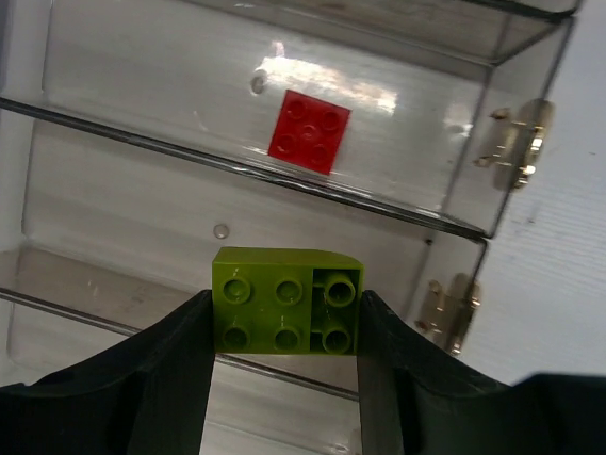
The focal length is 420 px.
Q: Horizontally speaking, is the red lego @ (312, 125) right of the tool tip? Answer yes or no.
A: Yes
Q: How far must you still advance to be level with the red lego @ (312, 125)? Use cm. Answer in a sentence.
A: In the gripper's forward direction, the gap from the tips to the red lego @ (312, 125) measures 8.5 centimeters.
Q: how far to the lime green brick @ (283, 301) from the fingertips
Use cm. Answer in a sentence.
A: The gap from the gripper tips to the lime green brick @ (283, 301) is around 2.0 centimeters.
